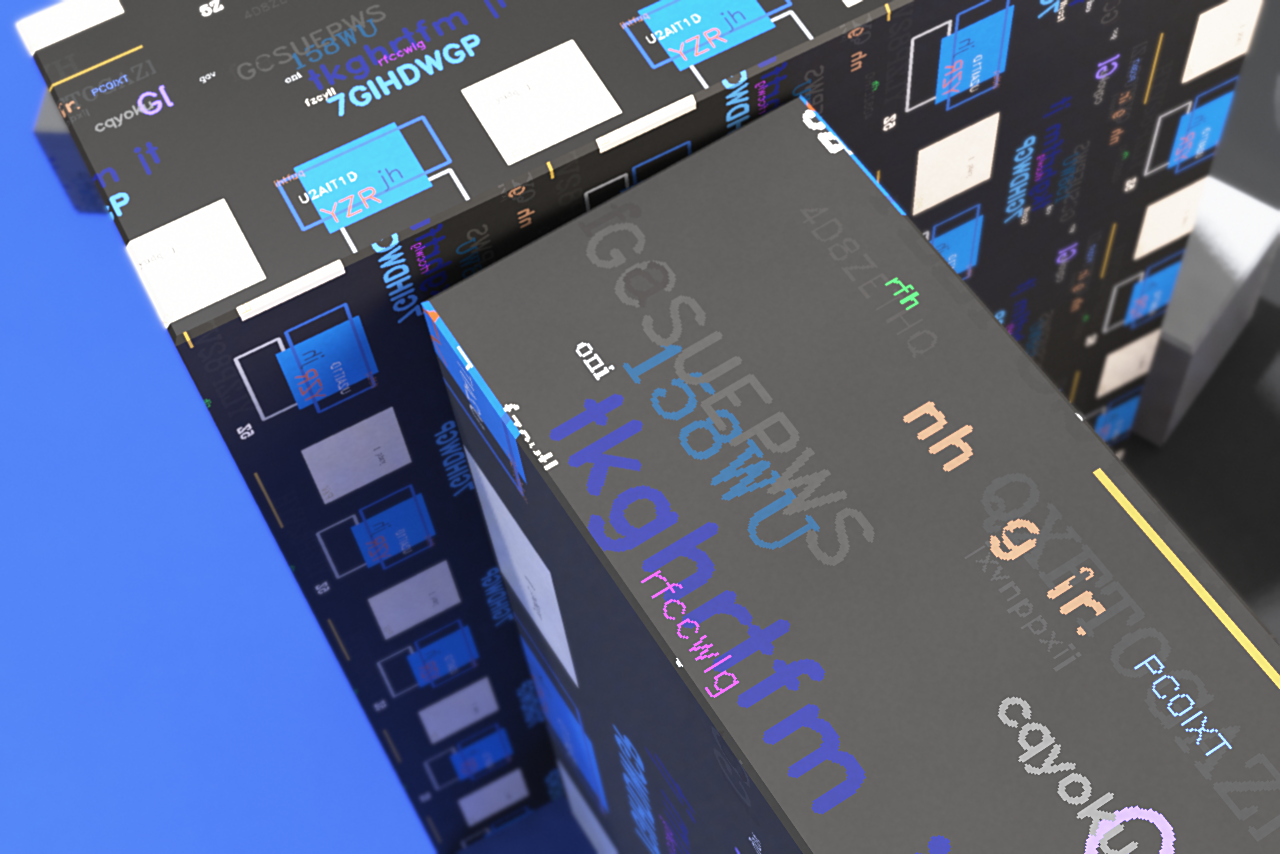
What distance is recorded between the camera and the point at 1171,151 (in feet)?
1.098

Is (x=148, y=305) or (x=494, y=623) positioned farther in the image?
(x=148, y=305)

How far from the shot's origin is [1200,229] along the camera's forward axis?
1.460 feet

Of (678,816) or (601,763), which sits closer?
(678,816)

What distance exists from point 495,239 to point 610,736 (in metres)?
0.090

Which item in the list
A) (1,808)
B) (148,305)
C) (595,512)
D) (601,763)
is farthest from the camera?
(148,305)

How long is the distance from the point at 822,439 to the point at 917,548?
18 millimetres

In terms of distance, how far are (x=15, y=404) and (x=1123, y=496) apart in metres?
0.338

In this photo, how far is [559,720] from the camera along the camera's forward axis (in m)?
0.362

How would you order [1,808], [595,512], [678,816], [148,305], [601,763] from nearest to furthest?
1. [595,512]
2. [678,816]
3. [601,763]
4. [1,808]
5. [148,305]

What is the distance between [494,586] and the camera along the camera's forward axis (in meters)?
0.339

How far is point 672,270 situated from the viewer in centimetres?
25.3

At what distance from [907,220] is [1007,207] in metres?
0.072

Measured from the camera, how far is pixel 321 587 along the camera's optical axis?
1.015ft

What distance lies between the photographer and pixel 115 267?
514 millimetres

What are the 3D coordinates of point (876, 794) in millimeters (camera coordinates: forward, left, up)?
(218, -26, -40)

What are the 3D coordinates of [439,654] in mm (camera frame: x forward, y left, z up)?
(349, 35, -40)

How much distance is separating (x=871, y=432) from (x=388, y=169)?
0.231 ft

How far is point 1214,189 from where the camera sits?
1.477ft

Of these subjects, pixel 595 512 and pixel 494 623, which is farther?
pixel 494 623

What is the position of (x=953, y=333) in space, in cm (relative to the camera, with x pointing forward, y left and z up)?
(24.6, -3.9, 1.2)

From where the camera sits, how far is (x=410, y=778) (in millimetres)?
386

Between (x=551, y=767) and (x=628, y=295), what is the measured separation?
0.190 m
